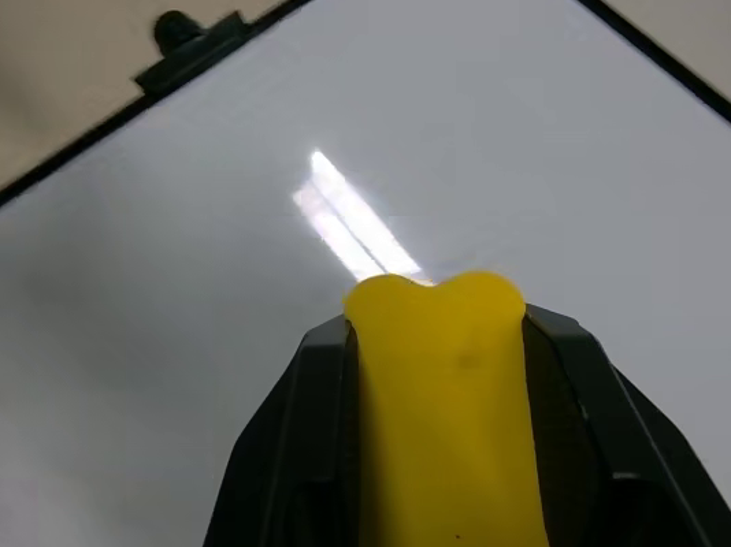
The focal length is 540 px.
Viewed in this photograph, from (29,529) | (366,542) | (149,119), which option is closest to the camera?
(366,542)

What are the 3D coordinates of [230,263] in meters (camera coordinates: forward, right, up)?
(0.125, -0.031, 0.002)

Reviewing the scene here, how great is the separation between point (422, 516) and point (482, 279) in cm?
4.0

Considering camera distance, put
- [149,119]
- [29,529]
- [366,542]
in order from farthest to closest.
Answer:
[149,119], [29,529], [366,542]

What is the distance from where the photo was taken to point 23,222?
133mm

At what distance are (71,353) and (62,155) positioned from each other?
0.170 ft

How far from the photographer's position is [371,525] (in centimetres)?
8.1

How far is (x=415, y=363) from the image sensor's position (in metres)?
0.089

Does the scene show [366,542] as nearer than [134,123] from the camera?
Yes

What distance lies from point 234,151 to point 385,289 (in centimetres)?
6.3

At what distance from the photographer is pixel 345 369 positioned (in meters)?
0.078

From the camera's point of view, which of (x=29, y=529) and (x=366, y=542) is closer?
(x=366, y=542)

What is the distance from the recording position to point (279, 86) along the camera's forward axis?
0.138m

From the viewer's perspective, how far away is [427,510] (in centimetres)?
8.0

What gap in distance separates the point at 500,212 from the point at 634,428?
69 millimetres

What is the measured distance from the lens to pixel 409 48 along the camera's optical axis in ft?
0.456

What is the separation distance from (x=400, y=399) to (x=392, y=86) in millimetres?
84

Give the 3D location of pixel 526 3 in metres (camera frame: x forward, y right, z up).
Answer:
(0.141, 0.042, 0.071)

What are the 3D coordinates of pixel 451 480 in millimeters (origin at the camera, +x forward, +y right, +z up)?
(81, 13, -32)

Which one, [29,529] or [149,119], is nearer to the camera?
[29,529]

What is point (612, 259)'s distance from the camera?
11.9 cm

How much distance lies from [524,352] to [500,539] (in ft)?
0.096

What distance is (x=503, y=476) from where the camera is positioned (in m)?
0.081
